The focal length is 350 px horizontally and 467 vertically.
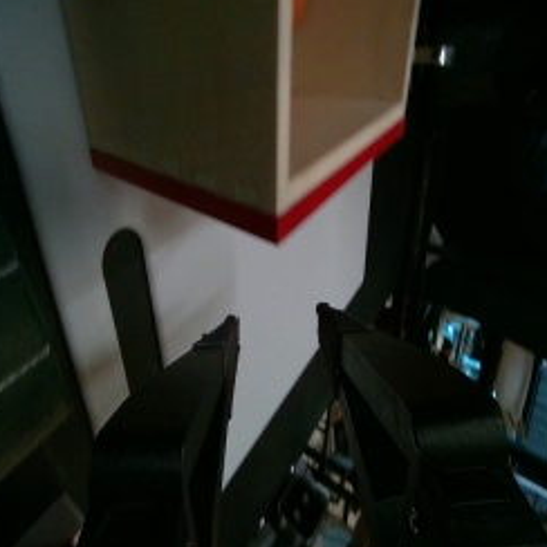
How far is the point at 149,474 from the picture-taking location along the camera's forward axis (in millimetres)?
69

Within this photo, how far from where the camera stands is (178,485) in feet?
0.227

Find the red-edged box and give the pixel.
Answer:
(243, 95)

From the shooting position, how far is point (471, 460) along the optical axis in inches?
2.82

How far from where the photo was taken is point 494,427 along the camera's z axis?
0.072m

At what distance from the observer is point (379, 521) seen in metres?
0.100
